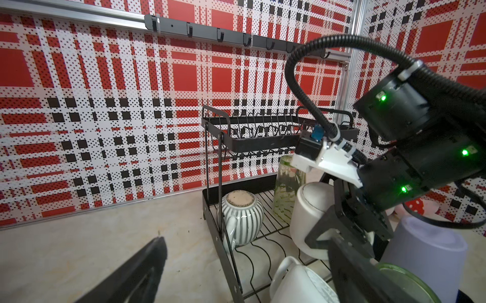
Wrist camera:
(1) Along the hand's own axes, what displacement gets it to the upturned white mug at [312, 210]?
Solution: 9.7 centimetres to the right, then 9.6 centimetres down, then 12.1 centimetres forward
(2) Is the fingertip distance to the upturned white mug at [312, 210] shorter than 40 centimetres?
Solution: yes
